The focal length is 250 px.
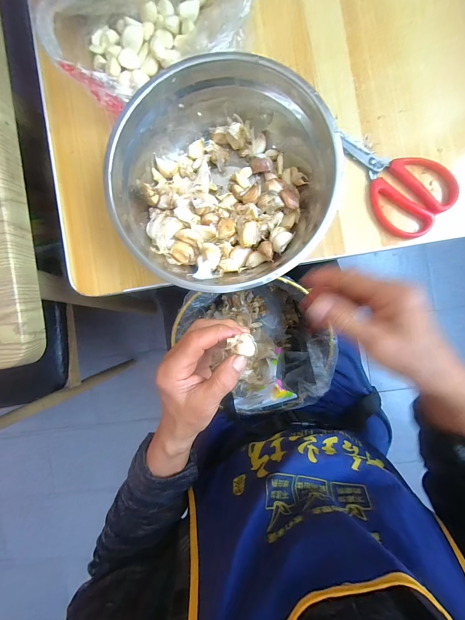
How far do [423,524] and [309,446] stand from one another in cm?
11.3

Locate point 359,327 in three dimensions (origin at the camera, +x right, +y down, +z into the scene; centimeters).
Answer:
(11.2, 1.5, 21.8)

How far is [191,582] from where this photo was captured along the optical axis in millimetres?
218

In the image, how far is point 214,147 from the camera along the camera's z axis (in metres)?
0.325

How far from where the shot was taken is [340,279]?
0.773 ft

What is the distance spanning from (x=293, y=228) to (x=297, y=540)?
1.043 ft

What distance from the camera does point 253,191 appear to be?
319 millimetres

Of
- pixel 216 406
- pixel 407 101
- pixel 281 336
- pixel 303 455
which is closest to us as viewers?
pixel 216 406

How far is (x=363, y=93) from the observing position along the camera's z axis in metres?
0.330

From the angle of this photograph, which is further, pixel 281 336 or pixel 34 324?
pixel 281 336

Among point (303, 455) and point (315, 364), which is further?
point (315, 364)

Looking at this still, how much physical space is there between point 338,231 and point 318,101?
0.144 m

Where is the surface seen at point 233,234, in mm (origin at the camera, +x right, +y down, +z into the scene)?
(2, -96, 315)

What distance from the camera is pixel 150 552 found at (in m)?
0.288

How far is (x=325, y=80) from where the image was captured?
0.336 meters

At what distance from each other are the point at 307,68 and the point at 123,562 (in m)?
0.659

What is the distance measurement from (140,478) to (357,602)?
8.67 inches

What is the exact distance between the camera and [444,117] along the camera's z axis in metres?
0.319

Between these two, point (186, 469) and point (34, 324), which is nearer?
point (186, 469)

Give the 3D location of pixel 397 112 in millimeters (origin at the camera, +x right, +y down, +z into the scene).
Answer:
(215, -258, 325)

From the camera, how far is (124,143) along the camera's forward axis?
285 mm

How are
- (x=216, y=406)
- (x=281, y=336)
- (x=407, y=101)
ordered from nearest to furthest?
(x=216, y=406) < (x=407, y=101) < (x=281, y=336)

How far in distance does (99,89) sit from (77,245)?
0.652 feet
